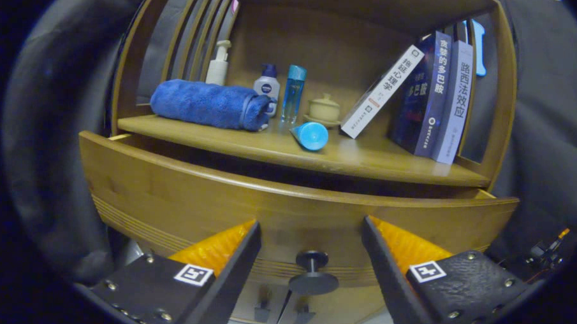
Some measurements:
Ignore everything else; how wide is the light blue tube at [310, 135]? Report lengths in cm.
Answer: roughly 3.4 cm
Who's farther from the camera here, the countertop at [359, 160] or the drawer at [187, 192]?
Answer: The countertop lies farther out.
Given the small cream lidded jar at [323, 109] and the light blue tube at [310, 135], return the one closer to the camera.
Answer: The light blue tube.
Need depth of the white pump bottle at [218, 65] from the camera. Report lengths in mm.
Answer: The depth is 394 mm.
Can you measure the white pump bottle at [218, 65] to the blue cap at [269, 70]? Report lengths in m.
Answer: About 0.117 m, straight-line.
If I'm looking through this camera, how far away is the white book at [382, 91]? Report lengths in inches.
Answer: Estimated at 14.0 in.
